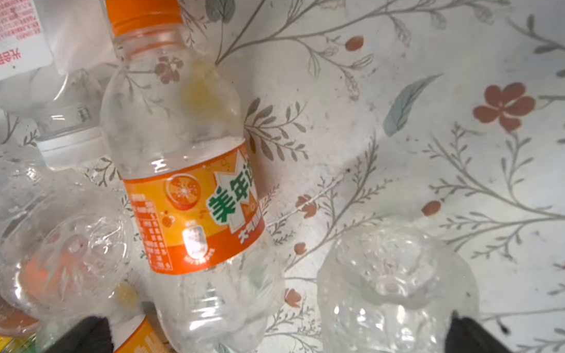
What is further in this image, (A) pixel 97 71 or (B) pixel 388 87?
(A) pixel 97 71

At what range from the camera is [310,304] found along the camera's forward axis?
205mm

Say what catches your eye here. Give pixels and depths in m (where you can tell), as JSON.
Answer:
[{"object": "orange-labelled bottle", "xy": [187, 157], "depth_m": 0.130}, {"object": "clear bottle", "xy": [391, 319]}]

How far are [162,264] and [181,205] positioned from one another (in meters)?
0.027

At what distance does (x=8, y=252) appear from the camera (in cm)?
15.7

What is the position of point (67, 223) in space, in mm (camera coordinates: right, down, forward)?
(-103, 20, 168)

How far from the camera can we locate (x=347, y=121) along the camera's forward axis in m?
0.162

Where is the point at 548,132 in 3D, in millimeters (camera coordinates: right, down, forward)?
(102, -16, 134)

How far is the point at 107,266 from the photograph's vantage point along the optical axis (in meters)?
0.186

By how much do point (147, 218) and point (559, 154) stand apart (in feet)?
0.531

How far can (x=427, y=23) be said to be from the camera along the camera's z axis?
0.135 meters

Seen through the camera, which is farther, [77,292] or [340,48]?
[77,292]

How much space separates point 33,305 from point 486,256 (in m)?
0.204

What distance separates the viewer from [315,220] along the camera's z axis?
0.187 m

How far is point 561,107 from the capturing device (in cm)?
13.0

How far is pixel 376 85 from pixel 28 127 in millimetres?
245

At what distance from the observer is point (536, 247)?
15.1 centimetres

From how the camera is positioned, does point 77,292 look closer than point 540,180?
No
